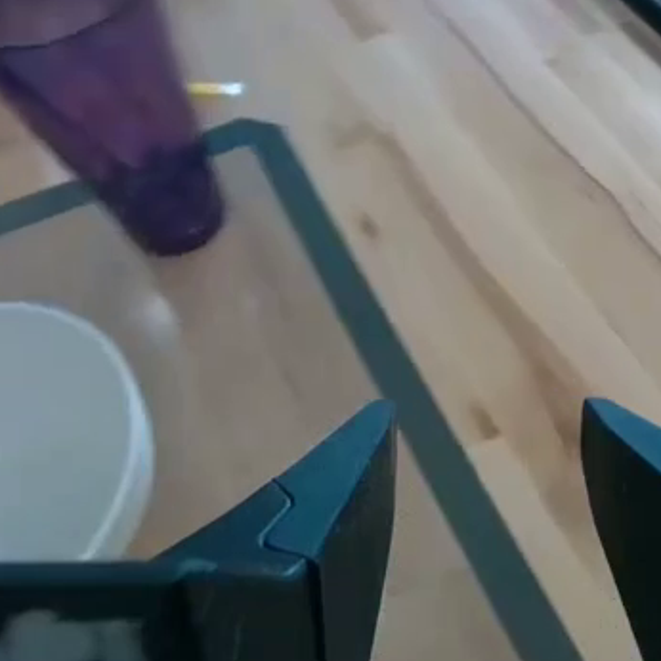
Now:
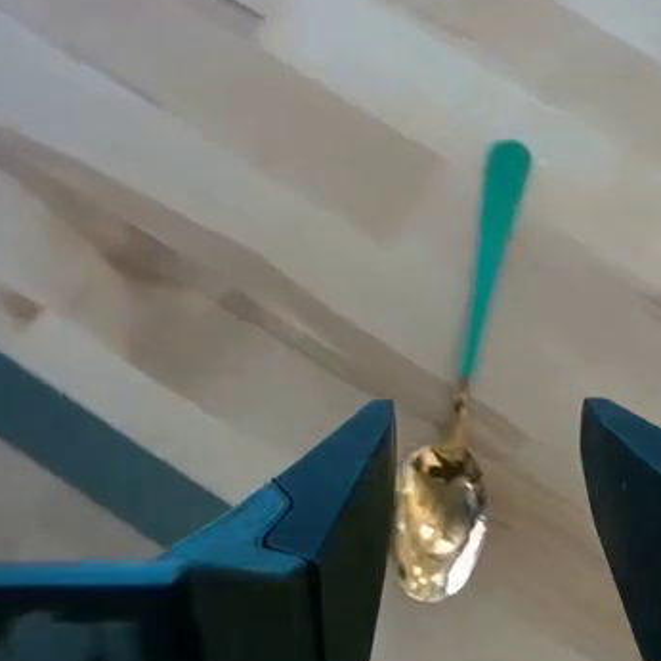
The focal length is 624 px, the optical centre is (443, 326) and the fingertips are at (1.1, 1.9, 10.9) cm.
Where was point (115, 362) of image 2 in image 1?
[533, 493]
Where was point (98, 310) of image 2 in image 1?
[538, 456]
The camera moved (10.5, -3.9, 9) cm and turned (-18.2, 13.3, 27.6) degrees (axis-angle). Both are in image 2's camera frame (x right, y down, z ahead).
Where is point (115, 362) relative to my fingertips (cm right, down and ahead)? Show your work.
Same point in image 1: (533, 493)
Lens distortion: small
Without the rotation = (533, 493) rotated by (18.2, -13.3, -27.6) degrees = (409, 272)
Parallax in x = 409 - 115 = 294 px
Pixels from centre = 409 - 443 = -34 px
Depth = (focal length * move right - pixels from centre * move ahead) / parallax = (624 * 10.5 - (-34) * 9) / 294 = (6552 - (-306)) / 294 = 6858 / 294 = 23.3 cm
Right of the camera: about -12.4 cm
Down from the camera: about 1.3 cm
Offset = (right, down, depth) - fingertips = (-12.4, 1.3, 23.3) - (1.1, 1.9, 10.9) = (-13.5, -0.6, 12.4) cm
If I closed now, would that point be between the fingertips? no
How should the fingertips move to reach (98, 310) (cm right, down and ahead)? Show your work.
Same point in image 1: (538, 456)
Lens distortion: small
Without the rotation = (538, 456) rotated by (18.2, -13.3, -27.6) degrees = (398, 239)
Parallax in x = 398 - 98 = 300 px
Pixels from centre = 398 - 443 = -45 px
Depth = (focal length * move right - pixels from centre * move ahead) / parallax = (624 * 10.5 - (-45) * 9) / 300 = (6552 - (-405)) / 300 = 6957 / 300 = 23.2 cm
Right of the camera: about -13.0 cm
Down from the camera: about -0.6 cm
Offset = (right, down, depth) - fingertips = (-13.0, -0.6, 23.2) - (1.1, 1.9, 10.9) = (-14.1, -2.5, 12.3) cm
If I closed now, would that point be between the fingertips? no
